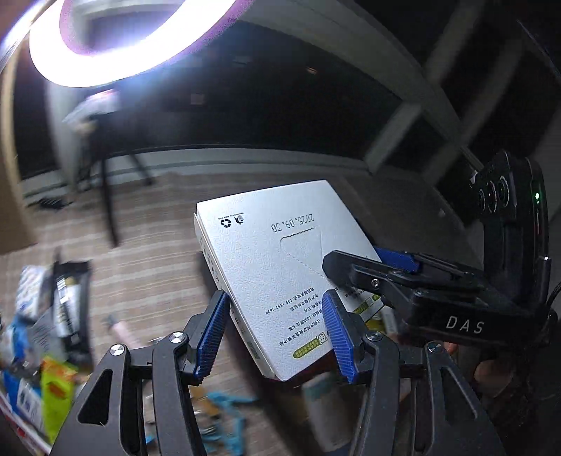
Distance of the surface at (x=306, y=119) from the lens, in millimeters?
488 millimeters
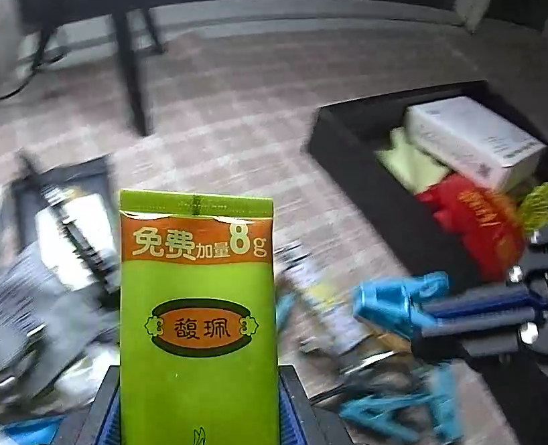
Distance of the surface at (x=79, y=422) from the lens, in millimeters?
80 millimeters
